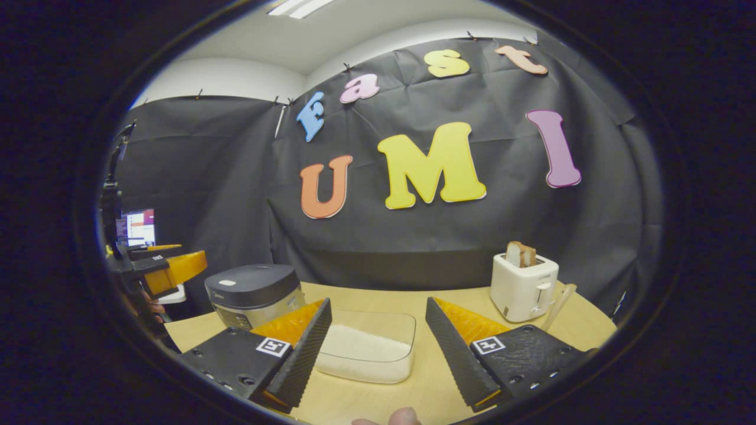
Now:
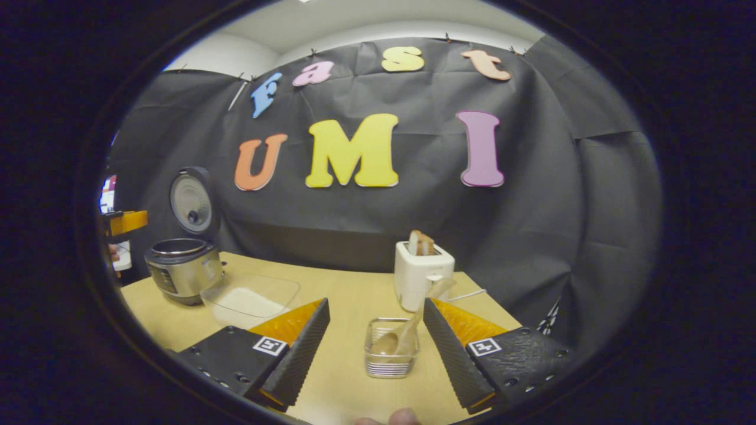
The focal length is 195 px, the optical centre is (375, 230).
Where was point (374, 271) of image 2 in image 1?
[468, 287]
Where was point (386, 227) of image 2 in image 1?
[481, 242]
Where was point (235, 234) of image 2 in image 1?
[311, 264]
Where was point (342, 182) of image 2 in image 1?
[427, 199]
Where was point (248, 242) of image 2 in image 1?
[327, 271]
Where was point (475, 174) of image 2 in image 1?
[557, 174]
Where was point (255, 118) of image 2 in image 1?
[309, 142]
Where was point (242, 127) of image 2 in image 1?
[297, 153]
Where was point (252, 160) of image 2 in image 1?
[318, 186]
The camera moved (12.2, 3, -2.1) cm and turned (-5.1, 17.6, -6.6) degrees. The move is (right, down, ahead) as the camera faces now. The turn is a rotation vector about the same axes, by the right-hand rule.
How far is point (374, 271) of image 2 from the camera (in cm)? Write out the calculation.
Match in image 1: (468, 287)
Lens distortion: too large to triangulate
Depth ~ 74.1 cm
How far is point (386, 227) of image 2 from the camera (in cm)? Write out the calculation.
Match in image 1: (481, 242)
Lens distortion: too large to triangulate
Depth ~ 68.2 cm
